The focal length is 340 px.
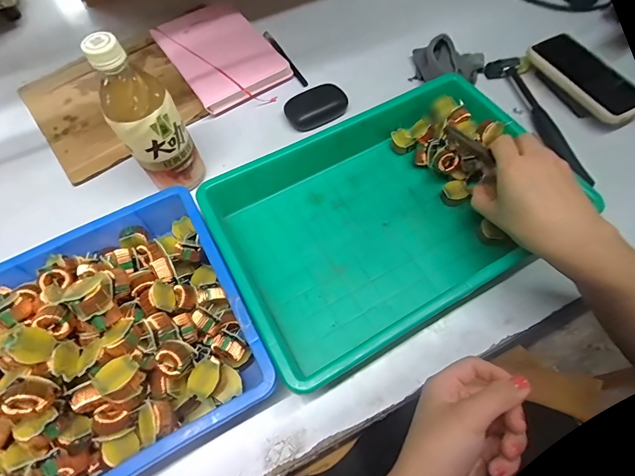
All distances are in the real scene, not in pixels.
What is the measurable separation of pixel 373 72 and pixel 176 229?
0.395 meters

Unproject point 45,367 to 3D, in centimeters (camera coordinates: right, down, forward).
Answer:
(-21.4, 10.2, 26.8)

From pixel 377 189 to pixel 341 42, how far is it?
307 millimetres

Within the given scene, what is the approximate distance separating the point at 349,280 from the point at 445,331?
11.4cm

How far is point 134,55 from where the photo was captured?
1.905ft

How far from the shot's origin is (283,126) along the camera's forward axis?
19.15 inches

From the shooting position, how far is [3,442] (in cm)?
26.2

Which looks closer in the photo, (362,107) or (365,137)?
(365,137)

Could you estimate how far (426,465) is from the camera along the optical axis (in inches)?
9.57

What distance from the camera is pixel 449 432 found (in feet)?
0.799

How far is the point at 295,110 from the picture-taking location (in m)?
0.488

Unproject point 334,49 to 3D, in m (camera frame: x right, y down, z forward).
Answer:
(0.030, -0.319, 0.580)

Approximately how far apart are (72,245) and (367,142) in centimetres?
36.0

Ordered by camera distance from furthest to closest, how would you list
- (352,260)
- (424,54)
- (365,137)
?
(424,54) > (365,137) > (352,260)

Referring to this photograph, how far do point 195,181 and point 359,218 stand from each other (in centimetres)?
21.4

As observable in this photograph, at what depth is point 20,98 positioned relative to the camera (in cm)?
53.1

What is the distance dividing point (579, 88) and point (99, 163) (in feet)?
2.212

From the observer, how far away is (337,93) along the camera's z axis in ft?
1.638

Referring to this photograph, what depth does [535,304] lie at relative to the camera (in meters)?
0.375

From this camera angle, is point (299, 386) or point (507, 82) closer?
point (299, 386)

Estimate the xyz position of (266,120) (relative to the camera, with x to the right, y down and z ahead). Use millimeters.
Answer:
(-73, -169, 491)

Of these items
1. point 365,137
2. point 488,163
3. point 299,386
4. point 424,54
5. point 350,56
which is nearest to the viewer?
point 299,386
